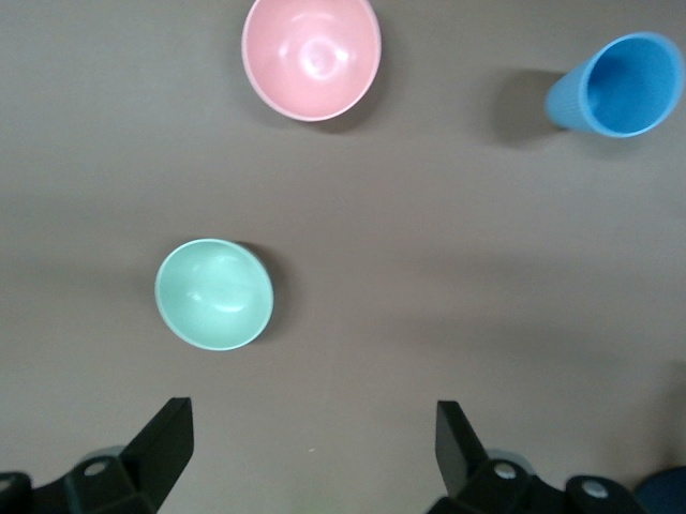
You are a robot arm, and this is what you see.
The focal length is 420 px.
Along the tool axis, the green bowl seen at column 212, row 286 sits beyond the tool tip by 0.360 meters.
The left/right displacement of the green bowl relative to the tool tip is 0.153 meters to the left.
